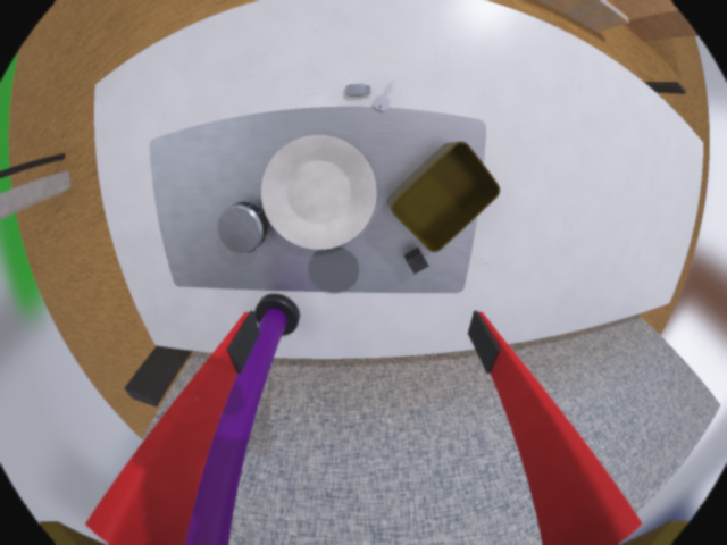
Input: How far is the bin at column 444, row 195 from where the picture was taken? (Unit: cm)
Output: Roughly 38.3 centimetres from the viewpoint.
Input: What movement along the gripper's own three axes takes its tips to the plate at column 318, row 192? (Unit: cm)
Output: Go 7.0 centimetres to the left, 1.5 centimetres up and 30.6 centimetres forward.
Input: How far does the hand have to reach forward to get level with the key at column 384, row 99? (Unit: cm)
Output: 30.8 centimetres or so.
